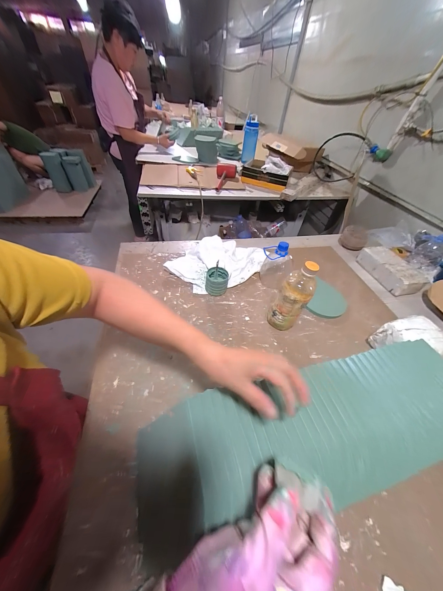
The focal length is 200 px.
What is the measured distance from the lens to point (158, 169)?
1.592 meters

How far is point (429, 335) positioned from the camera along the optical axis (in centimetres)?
43.9

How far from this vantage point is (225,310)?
0.579 metres

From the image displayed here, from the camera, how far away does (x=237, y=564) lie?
14.4 cm

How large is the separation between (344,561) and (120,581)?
0.305m

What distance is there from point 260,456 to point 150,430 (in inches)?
7.44

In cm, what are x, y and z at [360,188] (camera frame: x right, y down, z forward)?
(89.4, -69.1, 131.5)

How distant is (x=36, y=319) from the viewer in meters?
0.234

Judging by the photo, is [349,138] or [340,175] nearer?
[349,138]

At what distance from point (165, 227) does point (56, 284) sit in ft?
5.453

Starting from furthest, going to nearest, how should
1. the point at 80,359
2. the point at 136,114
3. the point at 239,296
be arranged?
the point at 136,114 > the point at 80,359 > the point at 239,296

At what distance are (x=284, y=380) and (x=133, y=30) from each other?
7.904ft

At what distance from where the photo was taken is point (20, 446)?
0.179 metres

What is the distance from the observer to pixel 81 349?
1.382 meters

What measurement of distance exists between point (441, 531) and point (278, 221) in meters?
1.649

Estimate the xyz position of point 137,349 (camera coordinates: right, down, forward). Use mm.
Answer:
(-197, 128, 479)

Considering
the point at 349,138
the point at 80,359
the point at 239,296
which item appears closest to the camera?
the point at 239,296

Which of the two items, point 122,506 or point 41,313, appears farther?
point 122,506

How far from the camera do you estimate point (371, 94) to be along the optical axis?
1.105 m

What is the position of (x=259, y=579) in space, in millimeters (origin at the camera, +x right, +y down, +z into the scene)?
(26, 192, 138)

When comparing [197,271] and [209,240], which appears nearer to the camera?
[197,271]

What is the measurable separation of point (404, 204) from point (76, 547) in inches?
61.06

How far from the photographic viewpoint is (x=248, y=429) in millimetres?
287
